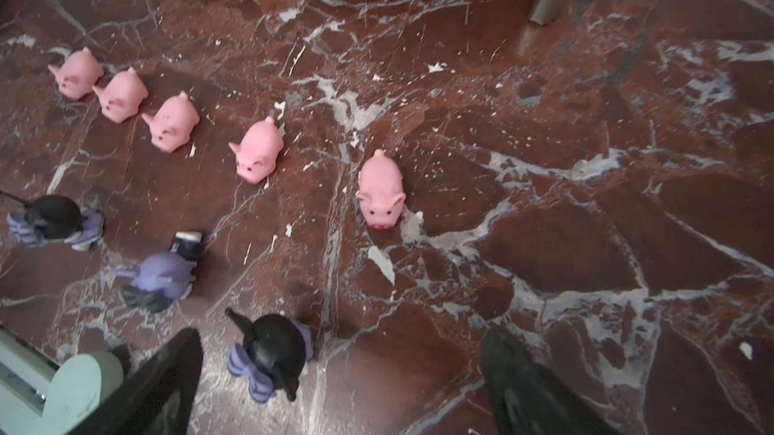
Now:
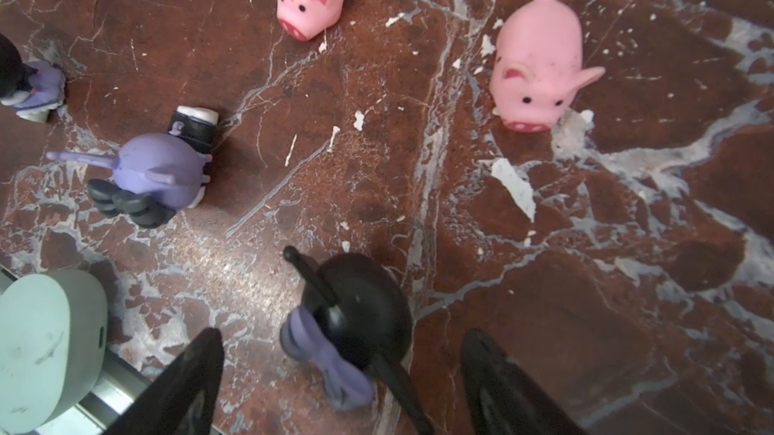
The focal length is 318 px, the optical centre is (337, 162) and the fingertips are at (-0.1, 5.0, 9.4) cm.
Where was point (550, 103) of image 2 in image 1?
[384, 213]
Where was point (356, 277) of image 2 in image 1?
[270, 326]
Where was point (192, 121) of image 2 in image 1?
[185, 242]
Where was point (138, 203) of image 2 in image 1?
[150, 297]
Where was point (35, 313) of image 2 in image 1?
[78, 381]
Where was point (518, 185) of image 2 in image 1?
[384, 262]
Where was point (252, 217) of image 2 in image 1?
[223, 301]
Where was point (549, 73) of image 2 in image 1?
[380, 197]
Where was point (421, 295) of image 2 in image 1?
[330, 343]
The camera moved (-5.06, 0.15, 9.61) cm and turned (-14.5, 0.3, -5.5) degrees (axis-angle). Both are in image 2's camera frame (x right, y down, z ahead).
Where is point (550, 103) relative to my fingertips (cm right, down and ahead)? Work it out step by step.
Match in image 1: (384, 213)
Lens distortion: small
Without the rotation = (384, 213) rotated by (14.5, -0.3, 5.5) degrees = (381, 136)
Shift in x = 381 - 550 = -169 px
Pixels from centre = 381 - 337 = 44 px
Depth = (focal length * move right - pixels from centre * move ahead) / shift = (318 * (-5.06) - 44 * 9.61) / (-169) = (-1609.08 - 422.84) / (-169) = -2031.92 / (-169) = 12.0 cm
Right of the camera = (x - centre x) * depth / focal length = (550 - 337) * 12.0 / 318 = 8.0 cm
Down from the camera = (y - centre y) * depth / focal length = (103 - 162) * 12.0 / 318 = -2.2 cm
From the fingertips = (right, down, depth) - fingertips = (8.0, -2.2, 12.0) - (-0.1, 5.0, 9.4) = (8.1, -7.2, 2.6) cm
Between the fingers? no
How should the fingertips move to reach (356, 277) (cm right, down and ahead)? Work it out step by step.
Match in image 1: (270, 326)
Lens distortion: small
Without the rotation = (270, 326) rotated by (14.5, -0.3, 5.5) degrees = (264, 228)
Shift in x = 264 - 356 = -92 px
Pixels from centre = 264 - 337 = -73 px
Depth = (focal length * move right - pixels from centre * move ahead) / shift = (318 * (-5.06) - (-73) * 9.61) / (-92) = (-1609.08 - (-701.53)) / (-92) = -907.55 / (-92) = 9.9 cm
Right of the camera ~ 0.6 cm
Down from the camera ~ 3.4 cm
From the fingertips = (right, down, depth) - fingertips = (0.6, 3.4, 9.9) - (-0.1, 5.0, 9.4) = (0.7, -1.6, 0.5) cm
Between the fingers? maybe
